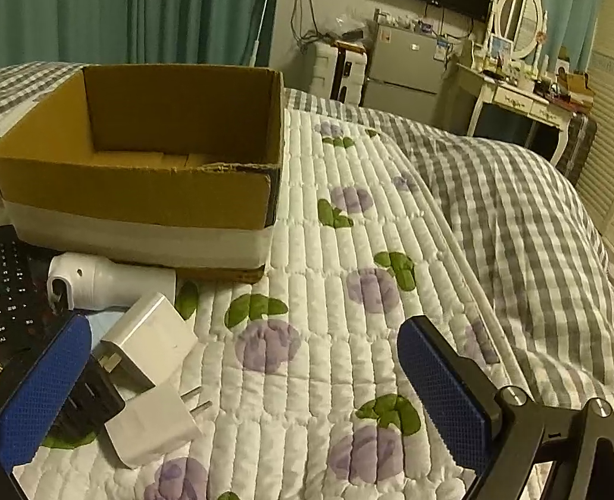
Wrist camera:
1. From this vantage point, how far off is the spot at pixel column 495, row 299? Give it in cm.
25.3 centimetres
2. Which is at less depth: the spot at pixel column 519, row 269 or the open box at column 140, row 189? It may not be in the frame, in which case answer "N/A".
The open box at column 140, row 189
3. Find which of the spot at pixel column 45, row 276 and the spot at pixel column 81, row 149 lies farther from the camera.
The spot at pixel column 81, row 149
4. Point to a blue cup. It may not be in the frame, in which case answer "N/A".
N/A
